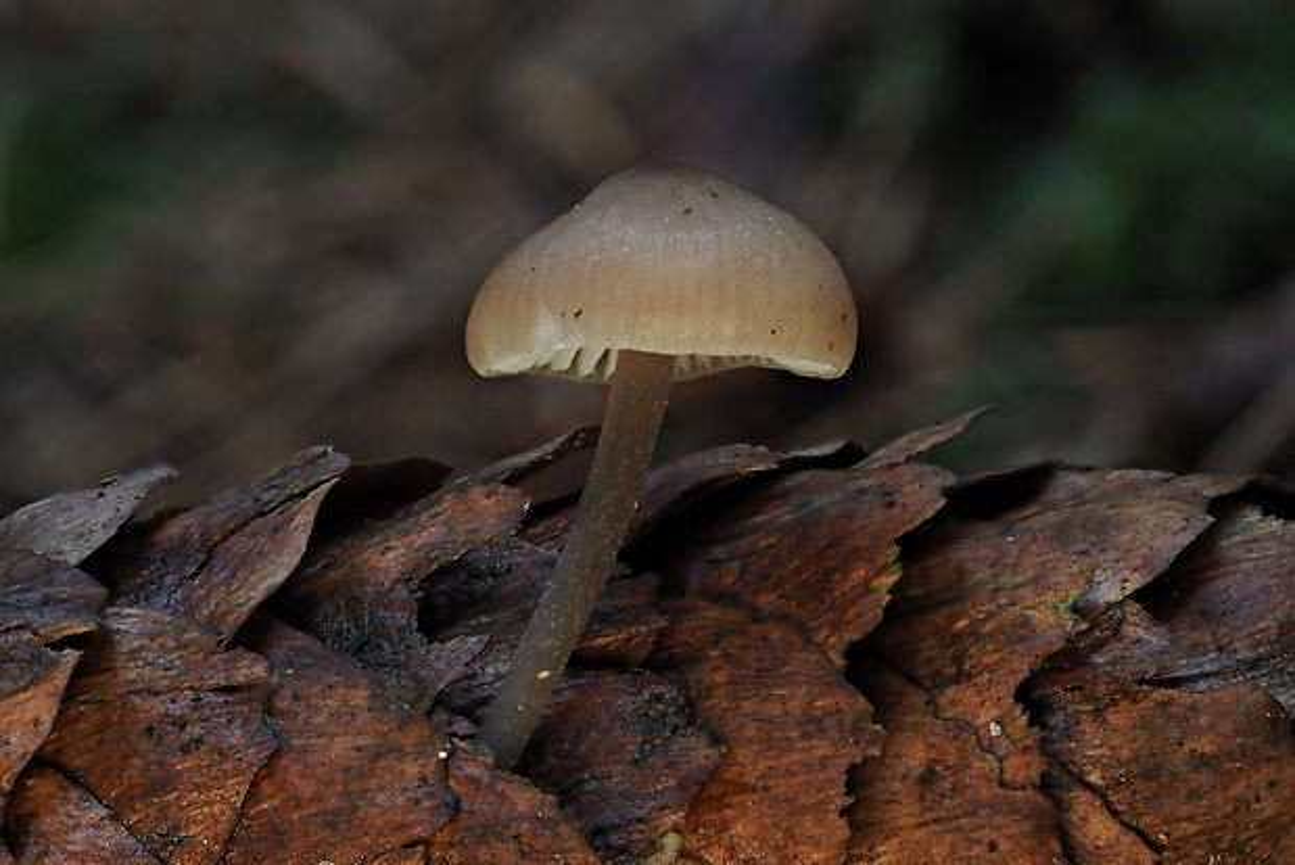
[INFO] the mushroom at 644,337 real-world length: 3.1 cm
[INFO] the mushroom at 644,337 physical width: 1.9 cm
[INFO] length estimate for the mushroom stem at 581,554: 2.3 cm
